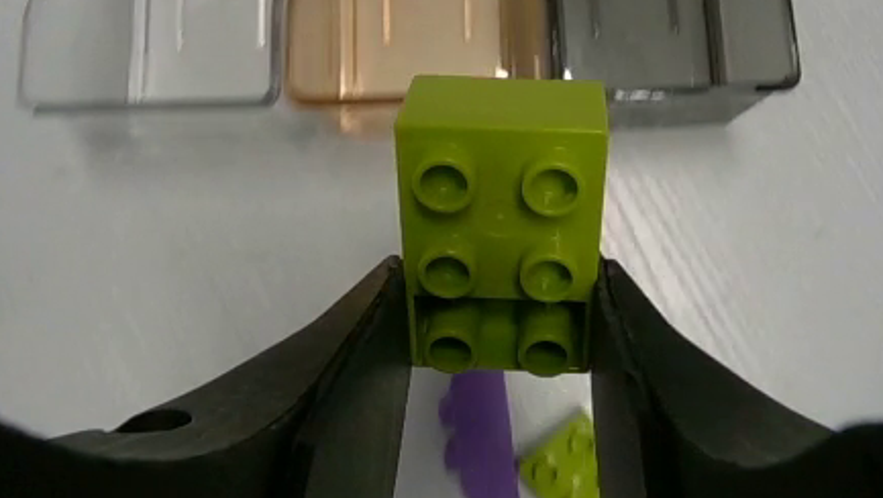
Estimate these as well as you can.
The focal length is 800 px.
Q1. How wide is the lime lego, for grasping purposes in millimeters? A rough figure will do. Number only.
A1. 32

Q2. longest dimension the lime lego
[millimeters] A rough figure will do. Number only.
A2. 52

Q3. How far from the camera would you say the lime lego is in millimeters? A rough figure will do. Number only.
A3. 129

